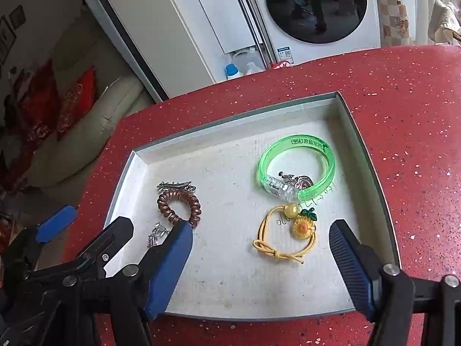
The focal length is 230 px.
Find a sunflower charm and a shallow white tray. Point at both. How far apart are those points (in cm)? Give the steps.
Sunflower charm: at (304, 227), depth ≈ 18.0 cm
Shallow white tray: at (227, 279), depth ≈ 18.3 cm
Gap in the image plane ≈ 8.1 cm
Depth gap = 18.3 - 18.0 = 0.3 cm
Total distance = sqrt(gap in the image plane^2 + depth gap^2) = sqrt(8.1^2 + 0.3^2) = 8.1 cm
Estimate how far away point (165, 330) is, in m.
0.167
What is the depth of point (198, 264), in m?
0.200
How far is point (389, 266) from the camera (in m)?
0.070
